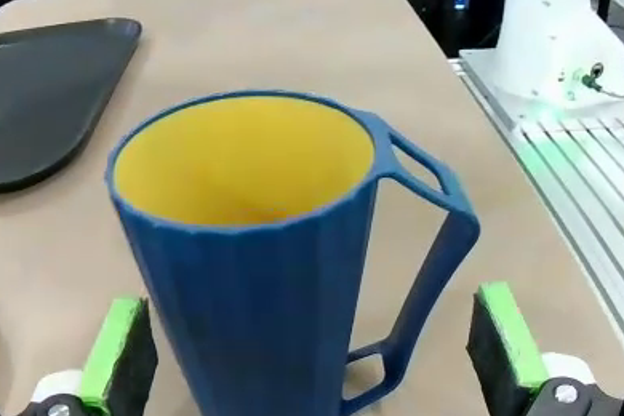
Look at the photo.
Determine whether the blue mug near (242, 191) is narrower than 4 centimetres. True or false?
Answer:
False.
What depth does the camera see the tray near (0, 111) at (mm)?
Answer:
That's 462 millimetres.
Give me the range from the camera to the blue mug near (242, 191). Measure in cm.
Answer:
Roughly 19.4 centimetres.
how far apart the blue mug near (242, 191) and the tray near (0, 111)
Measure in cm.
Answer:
approx 37.0 centimetres
